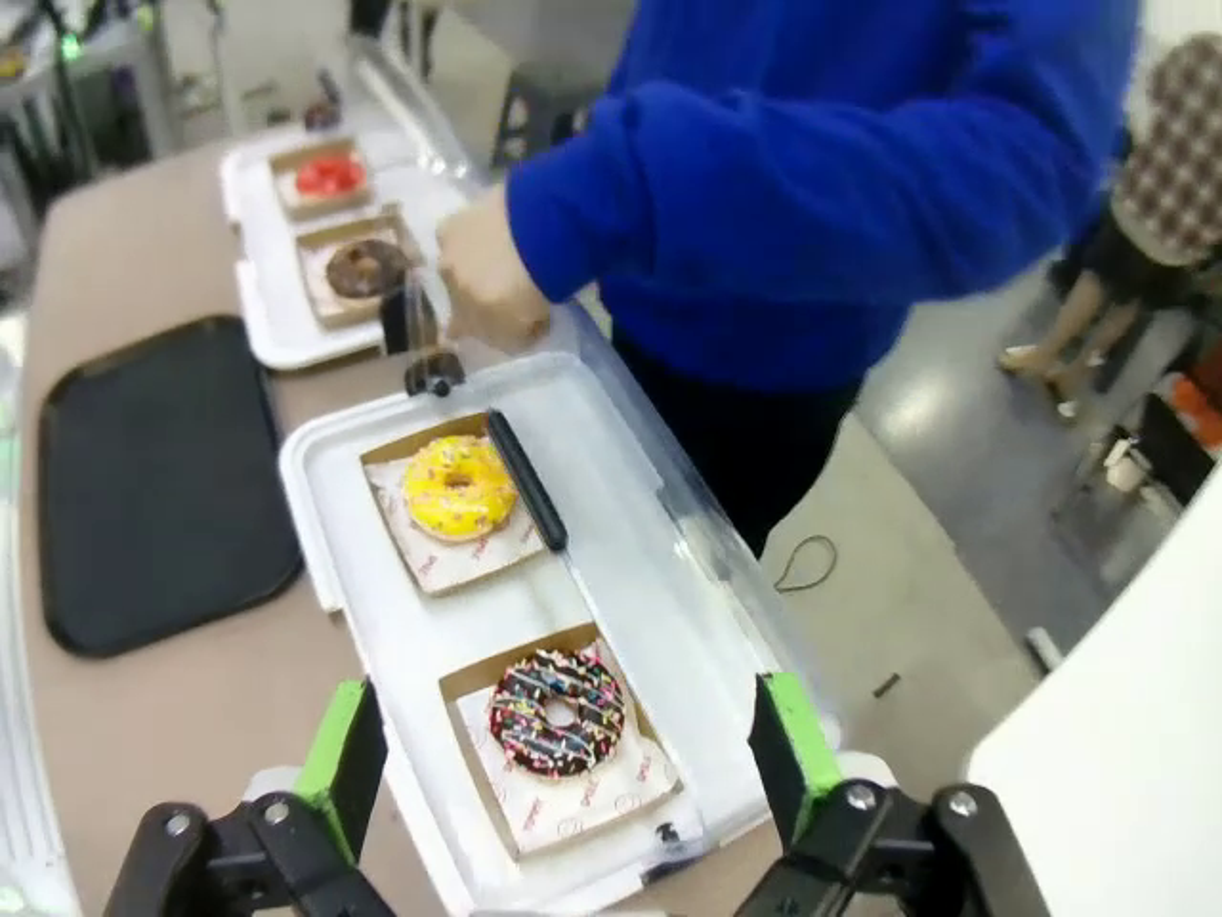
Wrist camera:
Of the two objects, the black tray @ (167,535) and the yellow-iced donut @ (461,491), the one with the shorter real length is the yellow-iced donut.
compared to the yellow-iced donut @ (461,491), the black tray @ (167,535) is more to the left in this shot.
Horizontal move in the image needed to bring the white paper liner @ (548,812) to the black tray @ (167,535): left.
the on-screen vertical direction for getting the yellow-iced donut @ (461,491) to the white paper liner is down
